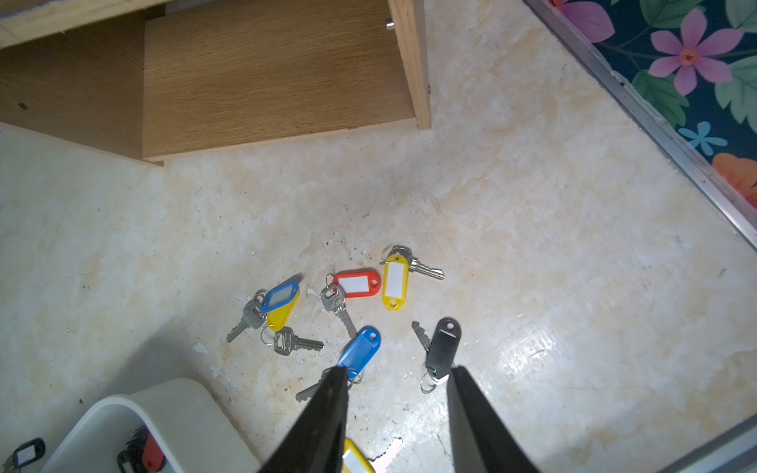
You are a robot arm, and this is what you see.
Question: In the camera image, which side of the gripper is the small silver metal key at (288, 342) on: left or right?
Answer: left

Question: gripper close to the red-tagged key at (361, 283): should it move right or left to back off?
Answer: right

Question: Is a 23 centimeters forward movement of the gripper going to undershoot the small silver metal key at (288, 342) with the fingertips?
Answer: no

